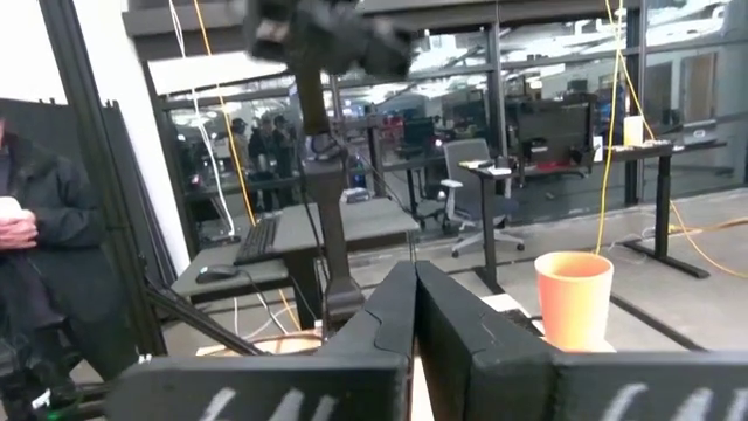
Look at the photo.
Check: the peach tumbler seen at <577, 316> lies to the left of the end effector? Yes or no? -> no
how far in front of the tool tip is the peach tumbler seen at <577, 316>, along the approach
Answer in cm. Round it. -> Moving straight along its axis, the tool tip reaches the level of the peach tumbler seen at <577, 316> after 29 cm.
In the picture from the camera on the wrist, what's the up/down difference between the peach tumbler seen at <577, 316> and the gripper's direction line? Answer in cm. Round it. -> Seen from the wrist camera, the peach tumbler seen at <577, 316> sits off the gripper axis vertically, at 22 cm down.
